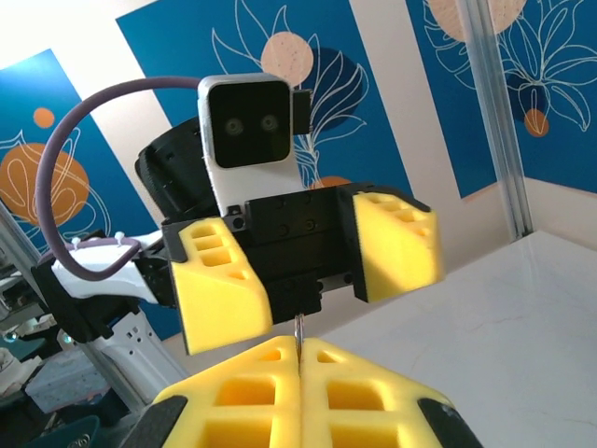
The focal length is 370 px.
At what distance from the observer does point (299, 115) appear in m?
0.193

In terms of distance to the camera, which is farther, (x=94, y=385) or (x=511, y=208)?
(x=511, y=208)

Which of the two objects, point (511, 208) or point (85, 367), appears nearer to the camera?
point (85, 367)

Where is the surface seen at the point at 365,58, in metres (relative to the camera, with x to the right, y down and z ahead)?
(0.138, -0.334, 0.735)

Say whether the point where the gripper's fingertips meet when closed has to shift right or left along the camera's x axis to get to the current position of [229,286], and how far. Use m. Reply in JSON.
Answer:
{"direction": "left", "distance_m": 0.023}

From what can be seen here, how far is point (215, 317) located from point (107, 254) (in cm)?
30.9

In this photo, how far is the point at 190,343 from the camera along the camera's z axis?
0.126m

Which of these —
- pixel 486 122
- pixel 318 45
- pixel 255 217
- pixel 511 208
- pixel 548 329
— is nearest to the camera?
pixel 255 217

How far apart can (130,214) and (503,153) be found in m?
0.825

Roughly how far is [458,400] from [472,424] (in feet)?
0.140

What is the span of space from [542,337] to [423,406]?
0.680 m

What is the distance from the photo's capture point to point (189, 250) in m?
0.138

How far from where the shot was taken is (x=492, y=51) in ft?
2.446

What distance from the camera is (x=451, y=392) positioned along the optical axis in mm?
579

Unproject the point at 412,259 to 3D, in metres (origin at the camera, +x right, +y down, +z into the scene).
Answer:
(0.048, 0.015, 0.153)

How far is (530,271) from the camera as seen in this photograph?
74.7cm

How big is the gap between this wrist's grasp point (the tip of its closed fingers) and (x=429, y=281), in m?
0.074

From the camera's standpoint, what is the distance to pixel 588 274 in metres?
0.675

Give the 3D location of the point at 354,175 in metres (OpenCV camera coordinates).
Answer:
(0.127, -0.104, 0.798)

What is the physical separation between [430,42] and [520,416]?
27.01 inches

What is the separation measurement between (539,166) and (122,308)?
33.08 inches

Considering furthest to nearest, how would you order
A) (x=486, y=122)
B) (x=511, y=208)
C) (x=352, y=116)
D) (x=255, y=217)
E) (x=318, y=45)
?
1. (x=511, y=208)
2. (x=486, y=122)
3. (x=352, y=116)
4. (x=318, y=45)
5. (x=255, y=217)

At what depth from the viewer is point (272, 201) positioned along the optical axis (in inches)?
7.50

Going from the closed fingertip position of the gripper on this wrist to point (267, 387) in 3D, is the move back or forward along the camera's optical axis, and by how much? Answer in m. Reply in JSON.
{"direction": "back", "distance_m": 0.022}

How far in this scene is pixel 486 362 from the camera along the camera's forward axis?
0.600 m

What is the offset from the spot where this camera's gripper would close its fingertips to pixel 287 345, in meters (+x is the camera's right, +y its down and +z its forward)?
(-0.003, -0.006, -0.009)

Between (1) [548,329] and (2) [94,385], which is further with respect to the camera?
(2) [94,385]
